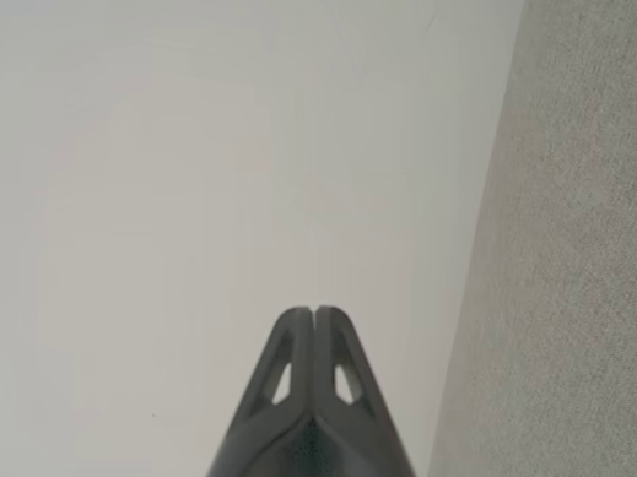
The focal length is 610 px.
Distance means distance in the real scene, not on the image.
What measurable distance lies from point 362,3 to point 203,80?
0.160 metres

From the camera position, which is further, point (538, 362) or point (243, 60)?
point (243, 60)

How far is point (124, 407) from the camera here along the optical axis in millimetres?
681

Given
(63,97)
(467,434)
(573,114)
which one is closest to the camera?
(573,114)

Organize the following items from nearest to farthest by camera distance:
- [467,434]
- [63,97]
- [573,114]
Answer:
[573,114]
[467,434]
[63,97]

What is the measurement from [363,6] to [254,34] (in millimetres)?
102

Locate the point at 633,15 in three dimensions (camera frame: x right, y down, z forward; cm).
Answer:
(11.7, -8.3, 22.2)

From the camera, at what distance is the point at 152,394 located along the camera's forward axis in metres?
0.673

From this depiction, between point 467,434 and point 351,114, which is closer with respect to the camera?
point 467,434

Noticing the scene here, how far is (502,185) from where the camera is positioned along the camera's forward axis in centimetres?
35.7

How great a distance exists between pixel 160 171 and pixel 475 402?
34.5 cm

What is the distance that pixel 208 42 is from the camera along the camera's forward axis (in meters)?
0.531

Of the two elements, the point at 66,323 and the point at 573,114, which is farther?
the point at 66,323

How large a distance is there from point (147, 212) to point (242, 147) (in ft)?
0.365

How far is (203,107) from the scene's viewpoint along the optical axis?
54.7 centimetres

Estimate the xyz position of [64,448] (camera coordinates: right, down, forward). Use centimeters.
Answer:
(-29.2, 24.2, 69.6)

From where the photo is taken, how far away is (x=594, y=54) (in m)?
0.249

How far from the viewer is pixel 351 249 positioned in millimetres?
639

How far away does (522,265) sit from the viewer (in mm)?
324

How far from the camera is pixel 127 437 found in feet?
2.295

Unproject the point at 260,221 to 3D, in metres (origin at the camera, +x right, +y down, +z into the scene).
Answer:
(-0.056, -0.017, 0.592)

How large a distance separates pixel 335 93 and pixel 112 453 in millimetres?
486

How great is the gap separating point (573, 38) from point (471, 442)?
0.263 metres
